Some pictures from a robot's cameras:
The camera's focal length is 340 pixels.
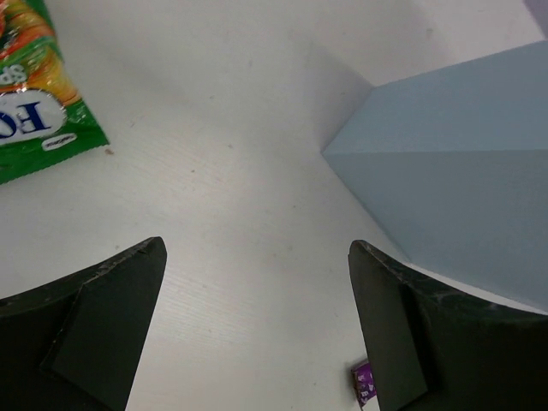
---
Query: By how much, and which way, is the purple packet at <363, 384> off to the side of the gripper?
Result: Right by 12.5 cm.
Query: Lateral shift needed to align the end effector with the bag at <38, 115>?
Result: Left by 15.5 cm.
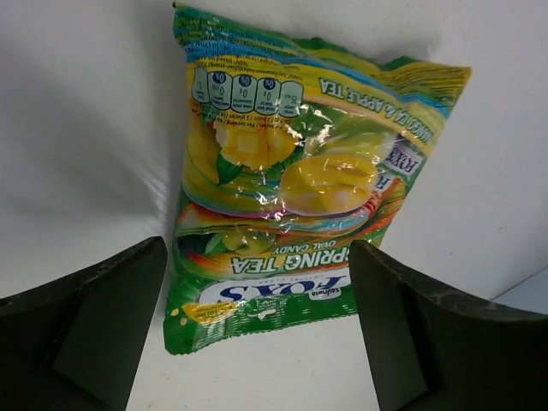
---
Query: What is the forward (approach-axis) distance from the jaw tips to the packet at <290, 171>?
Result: 1.5 cm.
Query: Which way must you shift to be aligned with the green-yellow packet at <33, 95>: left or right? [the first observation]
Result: Left.
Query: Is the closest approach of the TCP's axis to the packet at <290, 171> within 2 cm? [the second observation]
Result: No.
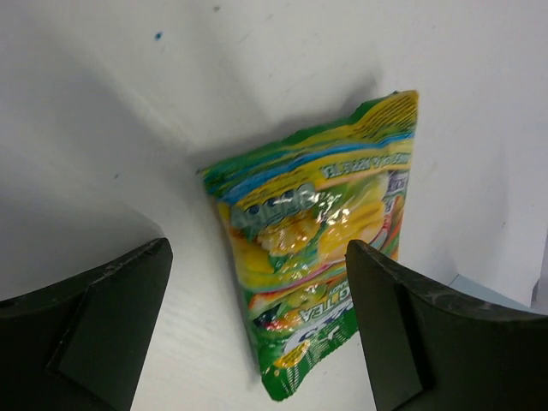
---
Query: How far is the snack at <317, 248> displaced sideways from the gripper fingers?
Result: Right by 3.0 cm.
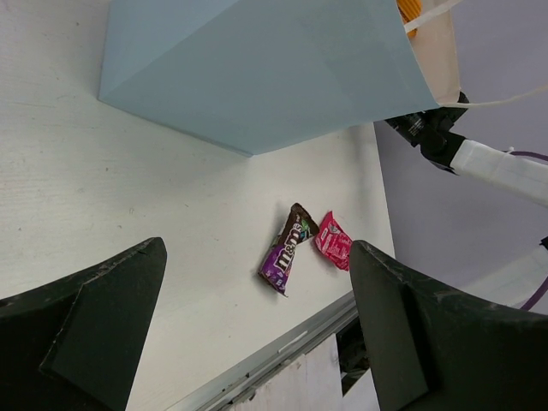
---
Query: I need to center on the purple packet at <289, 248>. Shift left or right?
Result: Right.
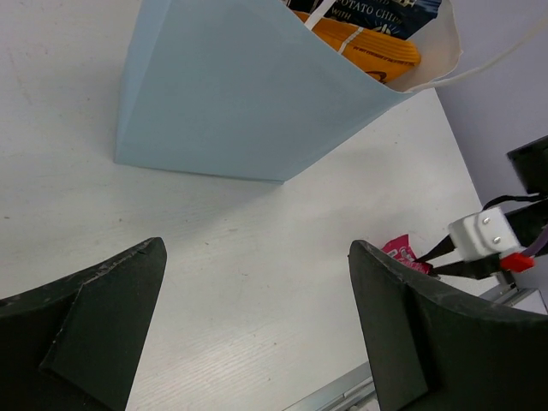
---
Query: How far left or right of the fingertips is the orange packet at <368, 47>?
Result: Right by 7.0 cm.
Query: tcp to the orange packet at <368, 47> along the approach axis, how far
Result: 13.7 cm.
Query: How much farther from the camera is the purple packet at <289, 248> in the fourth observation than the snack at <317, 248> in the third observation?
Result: 29.9 cm.
